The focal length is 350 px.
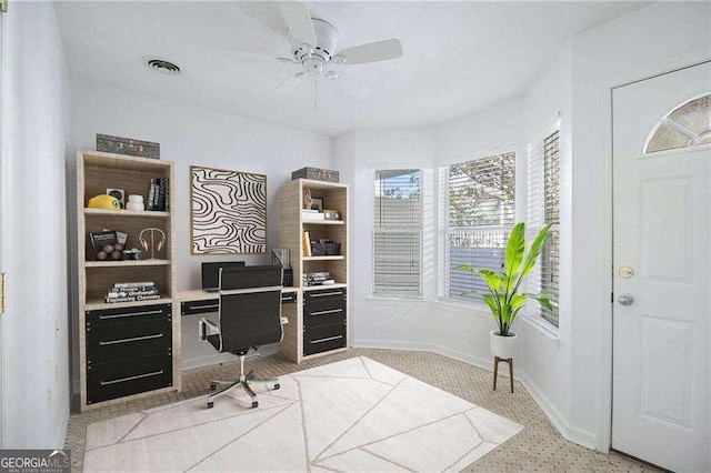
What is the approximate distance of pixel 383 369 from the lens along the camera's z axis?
3.58 m

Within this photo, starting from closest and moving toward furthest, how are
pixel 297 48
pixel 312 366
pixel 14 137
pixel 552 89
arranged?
pixel 14 137 < pixel 297 48 < pixel 552 89 < pixel 312 366

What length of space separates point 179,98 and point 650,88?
12.3ft

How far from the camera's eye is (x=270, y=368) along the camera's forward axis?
365cm

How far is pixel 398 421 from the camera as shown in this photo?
2547 mm

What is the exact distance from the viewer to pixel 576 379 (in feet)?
7.71

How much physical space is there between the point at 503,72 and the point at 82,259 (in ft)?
12.0

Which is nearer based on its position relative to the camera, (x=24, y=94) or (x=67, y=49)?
(x=24, y=94)

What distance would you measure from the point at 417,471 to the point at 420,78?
2.86 meters

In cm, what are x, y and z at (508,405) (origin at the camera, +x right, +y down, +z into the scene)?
(122, 135, 281)

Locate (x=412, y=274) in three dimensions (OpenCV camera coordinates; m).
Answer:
(0.70, 0.47, 4.31)

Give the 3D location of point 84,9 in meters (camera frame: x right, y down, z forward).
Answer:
(-1.62, -1.36, 2.11)

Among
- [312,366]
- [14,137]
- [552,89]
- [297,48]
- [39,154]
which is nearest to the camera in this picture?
[14,137]

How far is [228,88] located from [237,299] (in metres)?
1.90

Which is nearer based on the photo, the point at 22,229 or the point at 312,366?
the point at 22,229

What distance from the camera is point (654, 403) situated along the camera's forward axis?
6.72ft

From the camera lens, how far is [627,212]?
215 cm

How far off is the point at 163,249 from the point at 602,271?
3.57 metres

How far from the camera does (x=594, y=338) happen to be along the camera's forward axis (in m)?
2.26

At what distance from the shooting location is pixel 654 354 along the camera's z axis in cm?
204

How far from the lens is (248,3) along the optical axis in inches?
80.0

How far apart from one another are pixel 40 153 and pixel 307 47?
60.1 inches

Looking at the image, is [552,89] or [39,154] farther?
[552,89]
